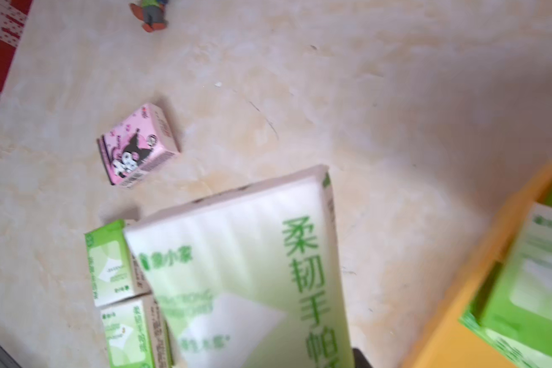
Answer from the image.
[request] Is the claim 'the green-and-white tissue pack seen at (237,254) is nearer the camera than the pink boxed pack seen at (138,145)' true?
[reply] yes
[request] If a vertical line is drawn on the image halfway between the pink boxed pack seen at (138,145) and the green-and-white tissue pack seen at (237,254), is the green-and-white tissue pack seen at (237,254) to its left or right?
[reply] right
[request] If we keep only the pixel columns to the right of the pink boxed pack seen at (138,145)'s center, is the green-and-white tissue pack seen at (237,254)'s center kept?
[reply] yes
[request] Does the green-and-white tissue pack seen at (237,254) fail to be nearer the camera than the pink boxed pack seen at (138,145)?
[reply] no
